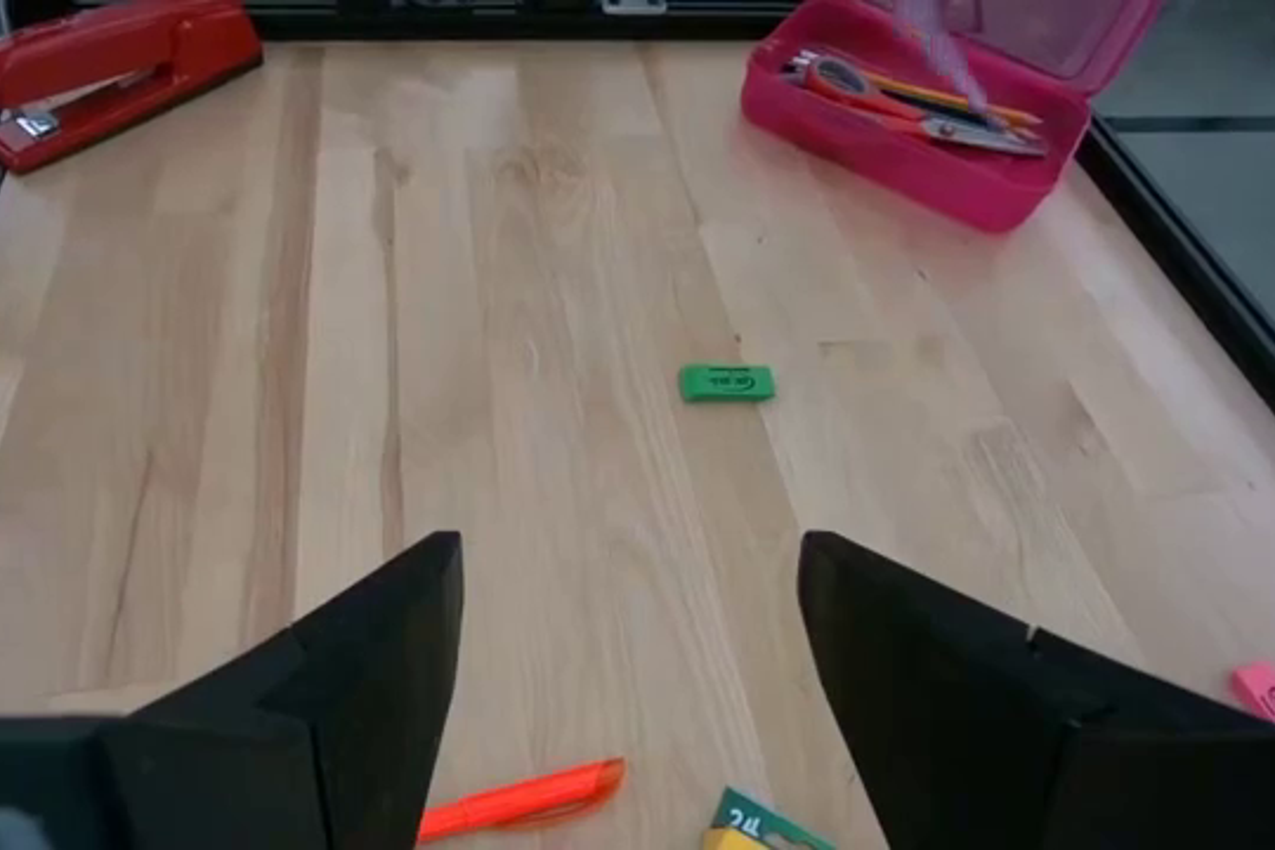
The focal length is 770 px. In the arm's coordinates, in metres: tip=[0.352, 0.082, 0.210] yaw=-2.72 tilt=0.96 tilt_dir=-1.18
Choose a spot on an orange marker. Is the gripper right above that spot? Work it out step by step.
Orange marker: pixel (548, 799)
Spot straight below the gripper: (559, 799)
Offset right in the picture ≈ -0.003 m
Offset up in the picture ≈ 0.000 m
Picture right, in the arm's axes = (cos(yaw), sin(yaw)) = (cos(-2.72), sin(-2.72)) = (-0.912, -0.409)
Picture up, in the arm's axes = (-sin(yaw), cos(yaw)) = (0.409, -0.912)
Move = offset right × picture right + offset up × picture up = -0.003 × (-0.912, -0.409) + 0.000 × (0.409, -0.912) = (0.003, 0.001) m
Goal = tip + move = (0.352, 0.082) + (0.003, 0.001) = (0.355, 0.083) m
Distance to move = √(0.003² + 0.001²) = 0.003 m
Lined up (within 0.02 m)? 0.003 < 0.02, so yes
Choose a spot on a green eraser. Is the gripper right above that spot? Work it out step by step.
Green eraser: pixel (711, 381)
Spot straight below the gripper: (559, 799)
Offset right in the picture ≈ 0.081 m
Offset up in the picture ≈ 0.203 m
Picture right, in the arm's axes = (cos(yaw), sin(yaw)) = (cos(-2.72), sin(-2.72)) = (-0.912, -0.409)
Picture up, in the arm's axes = (-sin(yaw), cos(yaw)) = (0.409, -0.912)
Move = offset right × picture right + offset up × picture up = 0.081 × (-0.912, -0.409) + 0.203 × (0.409, -0.912) = (0.009, -0.218) m
Goal = tip + move = (0.352, 0.082) + (0.009, -0.218) = (0.361, -0.136) m
Distance to move = √(0.009² + (-0.218)²) = 0.218 m
Lined up (within 0.02 m)? 0.218 ≥ 0.02, so no
